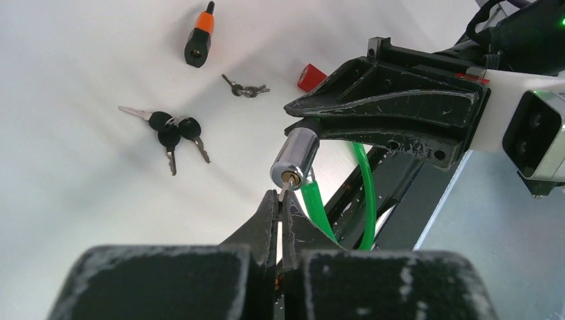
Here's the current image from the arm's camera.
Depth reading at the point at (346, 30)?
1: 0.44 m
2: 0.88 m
1: 0.44 m

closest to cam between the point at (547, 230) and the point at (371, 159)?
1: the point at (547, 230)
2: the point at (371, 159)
2: the point at (371, 159)

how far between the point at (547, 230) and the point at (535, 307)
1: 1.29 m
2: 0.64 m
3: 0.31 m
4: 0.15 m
4: 0.15 m

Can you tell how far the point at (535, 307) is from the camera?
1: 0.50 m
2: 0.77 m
1: 0.50 m

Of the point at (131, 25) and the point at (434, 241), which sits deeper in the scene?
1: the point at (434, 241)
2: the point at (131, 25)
1: the point at (434, 241)

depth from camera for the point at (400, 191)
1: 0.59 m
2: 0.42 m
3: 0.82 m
2: 0.42 m

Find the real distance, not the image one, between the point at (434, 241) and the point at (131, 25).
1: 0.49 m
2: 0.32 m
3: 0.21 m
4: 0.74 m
1: 0.49 m

